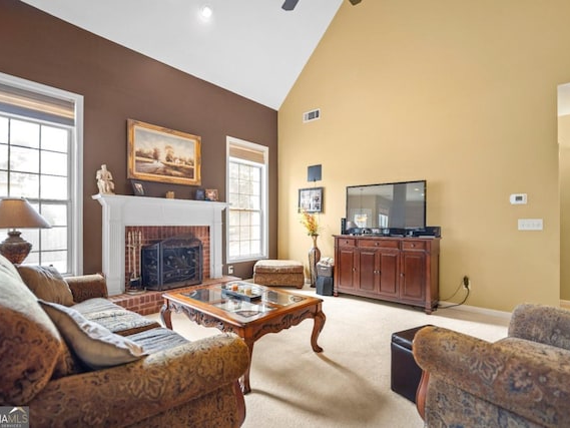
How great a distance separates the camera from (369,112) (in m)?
4.78

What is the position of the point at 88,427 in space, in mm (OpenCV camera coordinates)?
(-601, 654, 890)

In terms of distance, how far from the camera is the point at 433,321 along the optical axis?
11.2ft

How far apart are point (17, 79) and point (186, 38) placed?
6.87ft

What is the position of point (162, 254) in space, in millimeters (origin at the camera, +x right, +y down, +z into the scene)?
(-1667, 547, 3959)

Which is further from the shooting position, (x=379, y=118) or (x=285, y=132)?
(x=285, y=132)

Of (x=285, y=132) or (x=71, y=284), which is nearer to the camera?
(x=71, y=284)

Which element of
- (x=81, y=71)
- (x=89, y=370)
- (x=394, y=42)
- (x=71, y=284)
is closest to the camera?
(x=89, y=370)

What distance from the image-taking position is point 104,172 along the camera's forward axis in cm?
358

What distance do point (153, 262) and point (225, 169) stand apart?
1985mm

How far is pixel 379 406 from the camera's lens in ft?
6.06

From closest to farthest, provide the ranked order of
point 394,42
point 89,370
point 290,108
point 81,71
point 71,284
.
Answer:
1. point 89,370
2. point 71,284
3. point 81,71
4. point 394,42
5. point 290,108

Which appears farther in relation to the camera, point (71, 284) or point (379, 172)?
point (379, 172)

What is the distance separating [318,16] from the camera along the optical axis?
4.83 metres

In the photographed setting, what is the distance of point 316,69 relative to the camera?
17.8 feet

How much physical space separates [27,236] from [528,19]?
20.8 feet

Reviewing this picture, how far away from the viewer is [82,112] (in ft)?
11.6

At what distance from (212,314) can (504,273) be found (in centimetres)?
358

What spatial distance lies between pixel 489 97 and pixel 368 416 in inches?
156

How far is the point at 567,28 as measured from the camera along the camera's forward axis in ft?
10.7

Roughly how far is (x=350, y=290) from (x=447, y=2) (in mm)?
4269

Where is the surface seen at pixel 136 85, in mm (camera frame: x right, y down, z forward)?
(-2064, -1782, 4043)

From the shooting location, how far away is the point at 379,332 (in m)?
3.05
